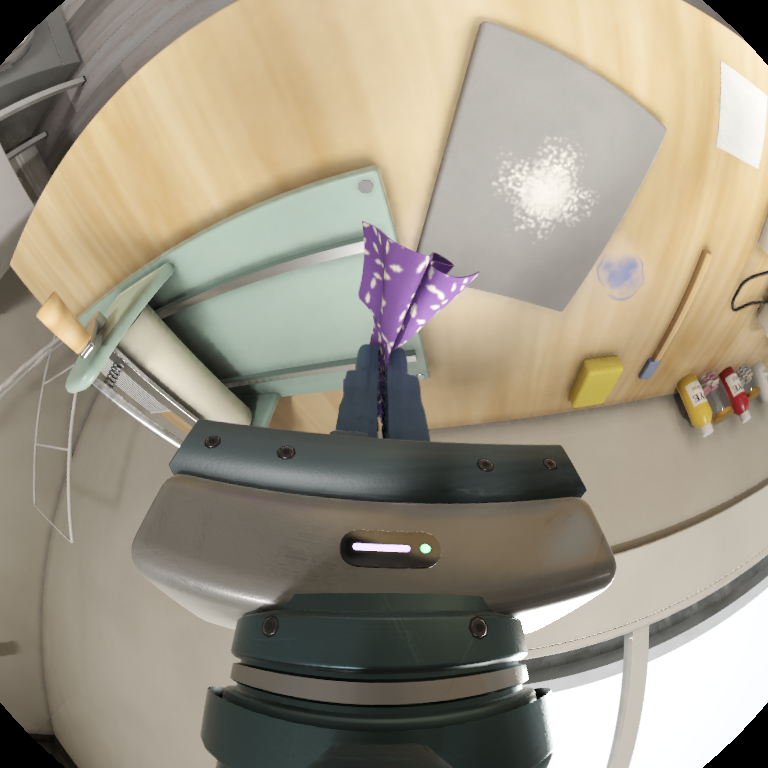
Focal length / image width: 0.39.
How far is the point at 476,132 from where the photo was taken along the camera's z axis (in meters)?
0.16

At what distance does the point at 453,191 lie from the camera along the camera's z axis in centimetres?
19.9

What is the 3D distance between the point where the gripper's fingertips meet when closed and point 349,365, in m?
0.20

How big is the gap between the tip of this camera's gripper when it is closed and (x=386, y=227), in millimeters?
130

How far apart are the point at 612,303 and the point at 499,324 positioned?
153mm

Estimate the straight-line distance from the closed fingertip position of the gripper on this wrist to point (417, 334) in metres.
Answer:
0.17

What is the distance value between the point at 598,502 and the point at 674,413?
278mm

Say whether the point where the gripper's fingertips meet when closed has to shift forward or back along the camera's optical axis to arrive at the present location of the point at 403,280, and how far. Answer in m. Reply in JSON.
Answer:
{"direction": "back", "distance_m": 0.054}

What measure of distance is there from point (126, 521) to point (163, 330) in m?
0.78

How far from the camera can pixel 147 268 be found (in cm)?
24.1

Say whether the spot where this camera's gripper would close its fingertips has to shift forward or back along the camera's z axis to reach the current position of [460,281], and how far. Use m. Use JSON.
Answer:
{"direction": "back", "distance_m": 0.048}

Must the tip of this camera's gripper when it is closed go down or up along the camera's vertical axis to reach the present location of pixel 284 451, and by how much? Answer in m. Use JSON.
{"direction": "down", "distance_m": 0.029}

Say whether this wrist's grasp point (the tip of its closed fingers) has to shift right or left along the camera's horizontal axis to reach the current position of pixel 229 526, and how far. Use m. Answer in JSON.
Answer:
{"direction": "left", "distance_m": 0.029}

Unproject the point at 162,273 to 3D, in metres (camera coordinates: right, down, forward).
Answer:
(-0.220, -0.110, 0.228)

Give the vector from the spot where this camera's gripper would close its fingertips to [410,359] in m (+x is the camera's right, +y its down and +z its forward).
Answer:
(0.032, -0.016, 0.181)

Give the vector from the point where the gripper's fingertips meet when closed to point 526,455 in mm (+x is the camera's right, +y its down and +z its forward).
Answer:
(42, 32, -87)

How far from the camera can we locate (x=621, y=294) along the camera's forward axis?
269 millimetres

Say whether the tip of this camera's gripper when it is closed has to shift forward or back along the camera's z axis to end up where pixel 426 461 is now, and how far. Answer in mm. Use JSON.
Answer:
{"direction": "back", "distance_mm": 91}

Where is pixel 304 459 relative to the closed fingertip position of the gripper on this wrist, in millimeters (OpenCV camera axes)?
(-17, 30, -95)

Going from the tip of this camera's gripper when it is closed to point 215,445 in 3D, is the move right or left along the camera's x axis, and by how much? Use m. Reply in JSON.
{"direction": "left", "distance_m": 0.041}
